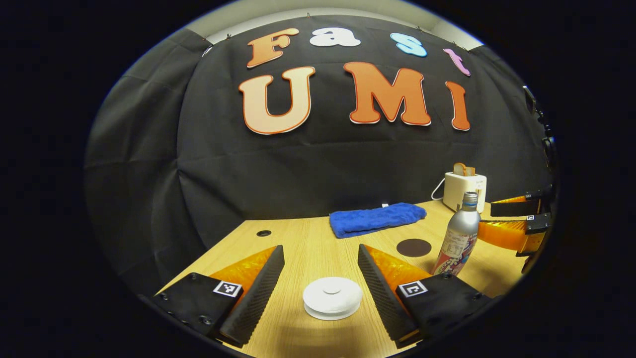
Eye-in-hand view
Query: Need the closer of the point at (x=256, y=295) and the point at (x=274, y=207) to the camera.
Result: The point at (x=256, y=295)
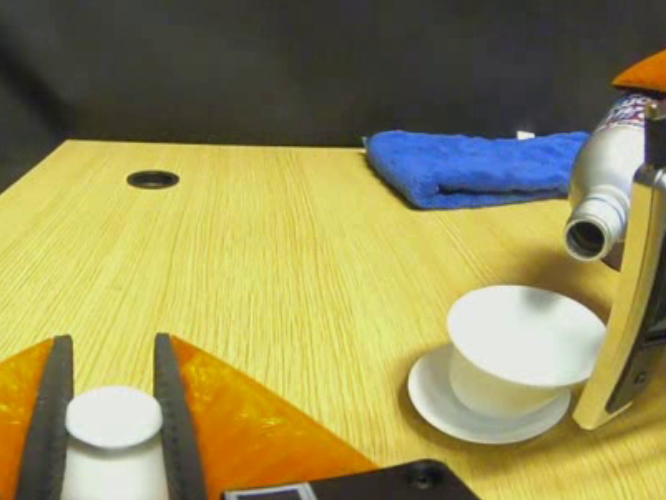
Query: Need the closer of the point at (x=206, y=206) and the point at (x=283, y=387) to the camera.
Result: The point at (x=283, y=387)
